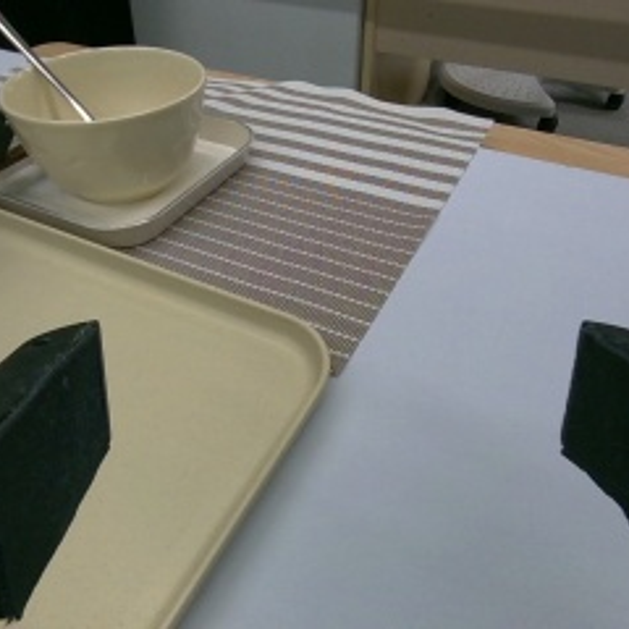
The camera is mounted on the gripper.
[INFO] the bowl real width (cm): 10.0
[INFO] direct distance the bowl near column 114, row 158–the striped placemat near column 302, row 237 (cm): 11.5
